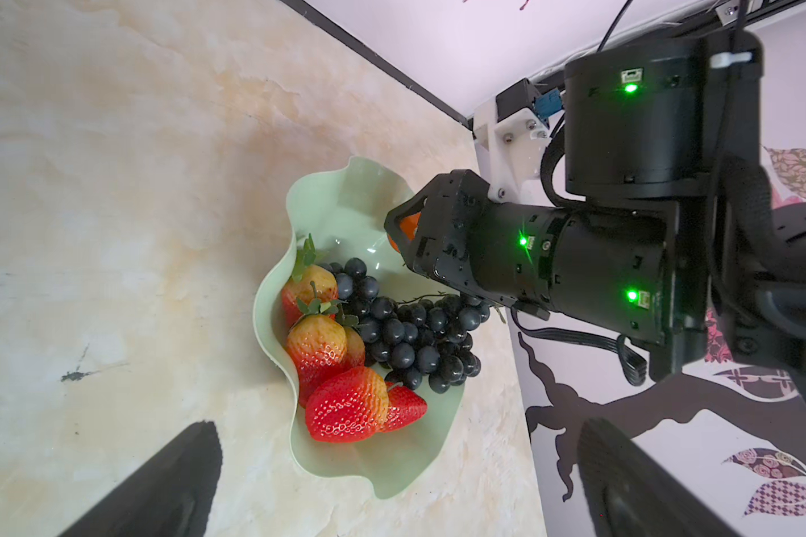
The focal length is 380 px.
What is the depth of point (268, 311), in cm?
22.1
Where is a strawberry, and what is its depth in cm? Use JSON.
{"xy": [350, 403], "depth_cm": 23.4}
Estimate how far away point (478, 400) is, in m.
0.494
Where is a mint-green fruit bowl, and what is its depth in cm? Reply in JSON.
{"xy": [339, 204], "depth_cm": 30.3}
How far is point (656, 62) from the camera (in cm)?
15.0
